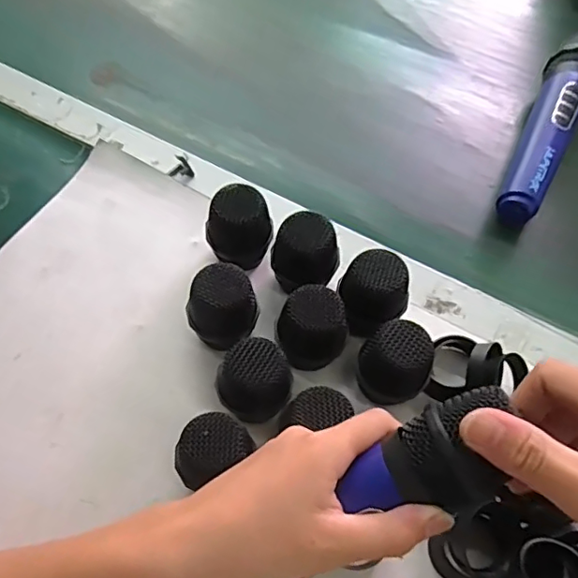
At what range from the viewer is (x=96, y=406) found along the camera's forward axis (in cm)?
37.1

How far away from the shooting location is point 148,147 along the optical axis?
0.495m

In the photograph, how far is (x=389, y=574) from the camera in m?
0.321

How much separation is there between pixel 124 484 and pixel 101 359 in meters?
0.096

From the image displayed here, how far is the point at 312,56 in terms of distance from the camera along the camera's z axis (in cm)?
59.4

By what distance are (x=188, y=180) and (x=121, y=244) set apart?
0.082 m

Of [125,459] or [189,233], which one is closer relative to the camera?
[125,459]

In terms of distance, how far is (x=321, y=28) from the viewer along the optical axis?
61.8 cm

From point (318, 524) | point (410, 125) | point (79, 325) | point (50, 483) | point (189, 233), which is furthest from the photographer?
point (410, 125)

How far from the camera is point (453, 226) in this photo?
0.494m

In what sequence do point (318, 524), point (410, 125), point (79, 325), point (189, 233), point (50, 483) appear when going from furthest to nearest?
1. point (410, 125)
2. point (189, 233)
3. point (79, 325)
4. point (50, 483)
5. point (318, 524)

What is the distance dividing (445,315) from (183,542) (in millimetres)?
266

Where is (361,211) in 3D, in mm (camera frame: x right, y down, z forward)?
(61, -63, 498)

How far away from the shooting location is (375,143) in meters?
0.539

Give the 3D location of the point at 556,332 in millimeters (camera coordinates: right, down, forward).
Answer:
(199, 35, 428)

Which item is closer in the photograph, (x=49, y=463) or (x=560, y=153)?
(x=49, y=463)

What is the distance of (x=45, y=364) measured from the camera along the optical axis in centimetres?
38.5

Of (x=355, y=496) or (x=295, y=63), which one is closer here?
(x=355, y=496)

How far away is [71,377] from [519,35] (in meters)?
0.549

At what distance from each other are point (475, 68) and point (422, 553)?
0.471m

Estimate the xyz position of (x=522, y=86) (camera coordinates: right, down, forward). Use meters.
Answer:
(0.219, -0.186, 0.580)

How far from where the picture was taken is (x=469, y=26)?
2.057 ft
